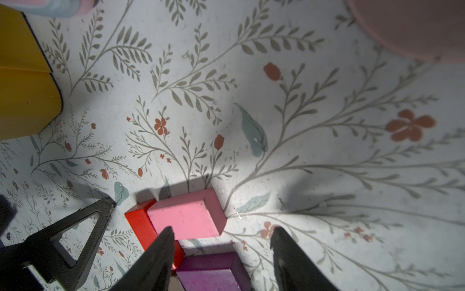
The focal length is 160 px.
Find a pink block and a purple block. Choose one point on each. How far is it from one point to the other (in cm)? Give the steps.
Pink block: pixel (191, 212), depth ≈ 11.6 cm
Purple block: pixel (215, 272), depth ≈ 12.6 cm
Difference in the image plane ≈ 5.0 cm
Depth difference = 12.6 − 11.6 = 1.0 cm
Total distance = √(difference in the image plane² + depth difference²) = √(5.0² + 1.0²) = 5.1 cm
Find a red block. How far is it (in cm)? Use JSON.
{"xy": [136, 215], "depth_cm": 14.2}
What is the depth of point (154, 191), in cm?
14.8
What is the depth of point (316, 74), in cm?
8.1
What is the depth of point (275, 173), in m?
0.10
